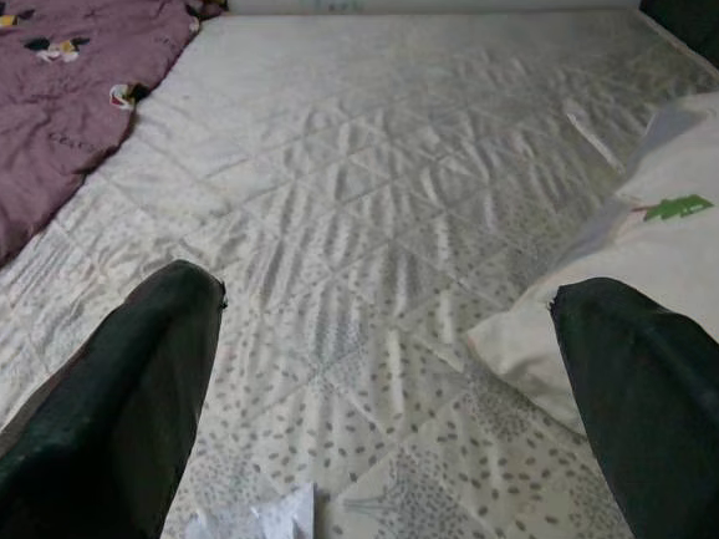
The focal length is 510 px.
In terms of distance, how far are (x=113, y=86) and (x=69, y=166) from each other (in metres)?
0.26

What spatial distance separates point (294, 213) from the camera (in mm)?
675

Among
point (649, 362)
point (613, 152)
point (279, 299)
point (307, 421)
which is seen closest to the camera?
point (649, 362)

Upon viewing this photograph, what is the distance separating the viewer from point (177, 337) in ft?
0.25

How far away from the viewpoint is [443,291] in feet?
1.85

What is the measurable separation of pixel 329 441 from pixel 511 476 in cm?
15.1

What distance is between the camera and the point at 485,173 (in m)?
0.74

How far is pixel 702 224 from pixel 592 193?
31.0 cm

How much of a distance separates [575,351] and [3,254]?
699 millimetres

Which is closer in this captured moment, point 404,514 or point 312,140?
point 404,514

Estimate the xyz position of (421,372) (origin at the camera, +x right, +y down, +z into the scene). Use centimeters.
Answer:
(5.8, 9.8, 48.4)

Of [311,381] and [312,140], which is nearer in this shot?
[311,381]

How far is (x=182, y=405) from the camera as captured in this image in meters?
0.08

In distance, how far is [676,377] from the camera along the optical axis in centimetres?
6.9

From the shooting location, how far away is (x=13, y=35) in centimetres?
112.0

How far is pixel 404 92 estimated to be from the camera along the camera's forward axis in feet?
3.11

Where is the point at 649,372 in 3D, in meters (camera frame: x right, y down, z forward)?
(0.042, 0.015, 0.074)
